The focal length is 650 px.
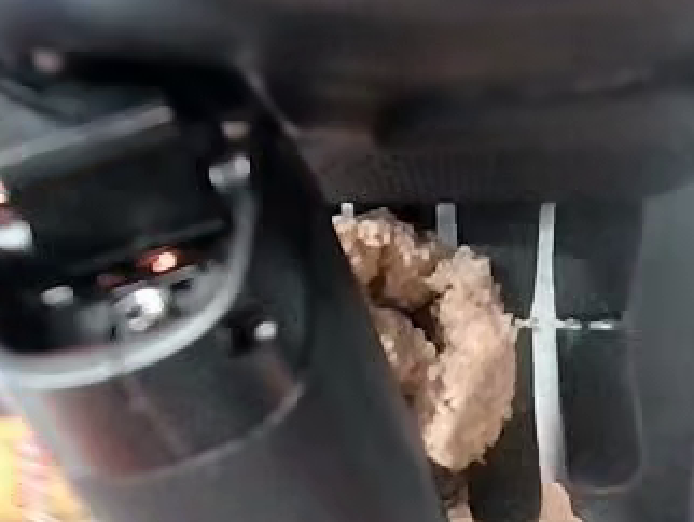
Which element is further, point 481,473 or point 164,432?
point 481,473

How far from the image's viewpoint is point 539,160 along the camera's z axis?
7.0cm

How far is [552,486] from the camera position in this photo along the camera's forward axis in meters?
0.134

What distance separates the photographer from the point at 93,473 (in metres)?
0.062

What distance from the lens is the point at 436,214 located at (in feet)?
0.402

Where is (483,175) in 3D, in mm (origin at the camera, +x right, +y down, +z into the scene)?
(16, -10, 75)

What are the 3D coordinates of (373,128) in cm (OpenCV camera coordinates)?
(0.3, -1.2, 6.6)

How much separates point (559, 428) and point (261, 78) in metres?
0.095

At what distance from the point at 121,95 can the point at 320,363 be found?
2.8 cm

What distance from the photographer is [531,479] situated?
0.121 metres

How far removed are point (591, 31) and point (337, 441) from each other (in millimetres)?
43

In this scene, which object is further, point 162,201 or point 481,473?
point 481,473

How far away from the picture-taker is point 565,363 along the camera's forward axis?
0.417ft

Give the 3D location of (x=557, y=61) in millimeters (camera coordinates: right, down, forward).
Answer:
(18, -16, 56)

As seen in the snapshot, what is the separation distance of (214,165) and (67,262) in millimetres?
17

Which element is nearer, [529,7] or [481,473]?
[529,7]

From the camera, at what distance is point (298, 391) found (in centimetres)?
6.0

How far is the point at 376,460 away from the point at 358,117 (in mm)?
35

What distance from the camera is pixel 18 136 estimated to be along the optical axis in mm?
62

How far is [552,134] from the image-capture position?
0.066 metres

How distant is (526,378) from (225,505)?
0.078 m
